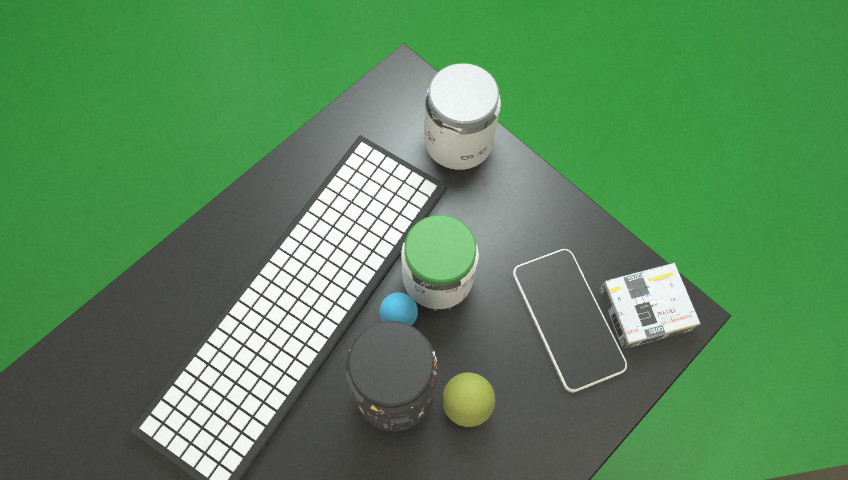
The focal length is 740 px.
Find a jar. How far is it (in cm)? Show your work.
Position in the image: (392, 375)
Edges: (347, 376), (435, 376)
Span in the image = 435 - 347 = 88 px
True span ≈ 8.1 cm
Depth = focal length · true span / span in the image = 740 · 8.1 / 88 = 68.1 cm
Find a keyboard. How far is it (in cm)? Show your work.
Position in the image: (288, 316)
Edges: (177, 466), (401, 159)
Span in the image = √((401 - 177)² + (466 - 159)²) = 380 px
True span ≈ 43.1 cm
Depth = focal length · true span / span in the image = 740 · 43.1 / 380 = 83.9 cm
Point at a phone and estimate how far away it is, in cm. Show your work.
Position in the image: (569, 320)
Edges: (540, 257), (598, 382)
Span in the image = √((598 - 540)² + (382 - 257)²) = 138 px
True span ≈ 15.7 cm
Depth = focal length · true span / span in the image = 740 · 15.7 / 138 = 84.2 cm
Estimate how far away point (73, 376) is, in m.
0.827
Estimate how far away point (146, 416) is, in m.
0.798
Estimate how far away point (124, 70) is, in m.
1.901
